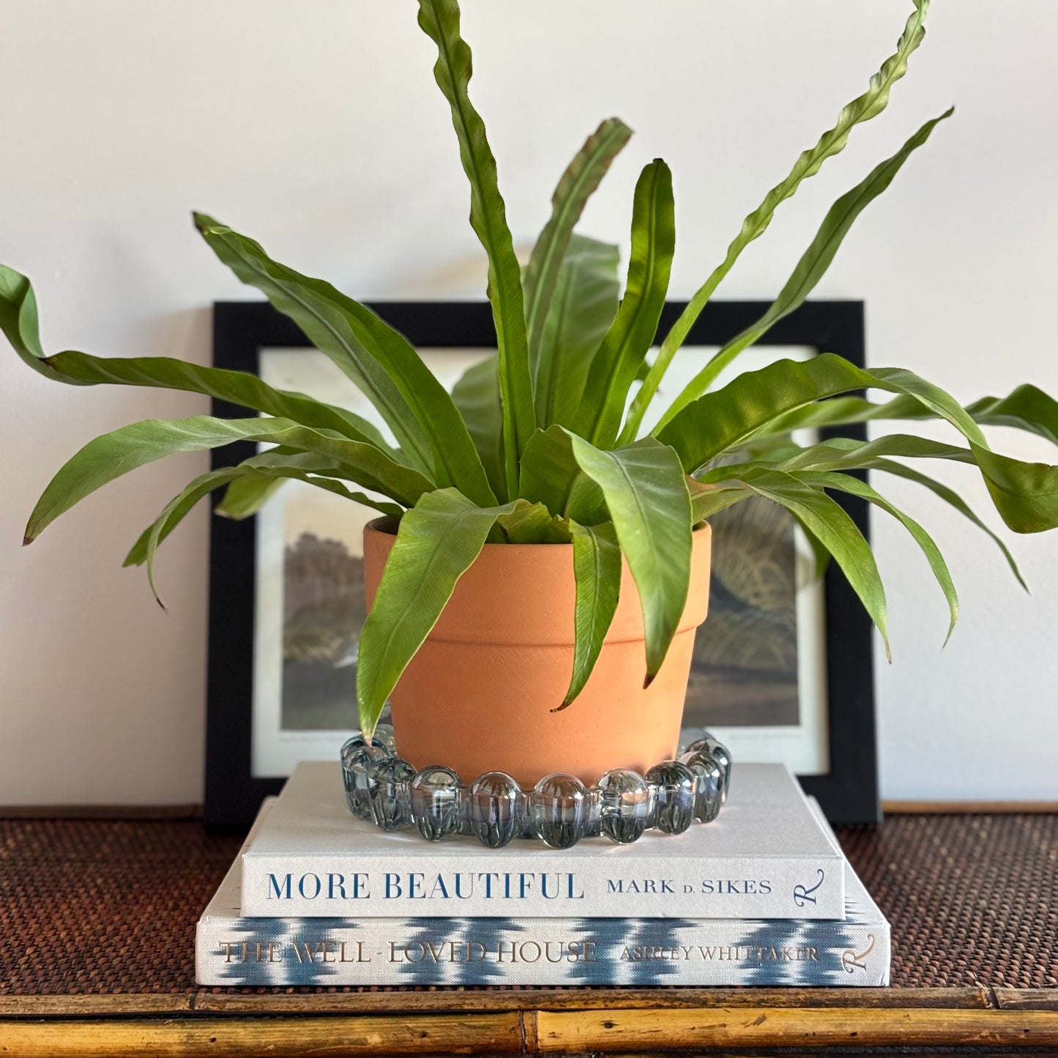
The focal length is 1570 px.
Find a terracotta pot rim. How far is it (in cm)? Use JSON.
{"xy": [389, 520], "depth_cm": 75.6}
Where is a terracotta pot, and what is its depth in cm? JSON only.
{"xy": [532, 668], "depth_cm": 70.5}
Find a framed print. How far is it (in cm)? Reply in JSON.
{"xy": [316, 582], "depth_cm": 90.3}
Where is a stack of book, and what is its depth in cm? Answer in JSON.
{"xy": [539, 900], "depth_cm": 70.0}
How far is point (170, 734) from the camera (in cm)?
92.2
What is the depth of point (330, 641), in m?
0.903
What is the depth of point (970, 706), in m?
0.931
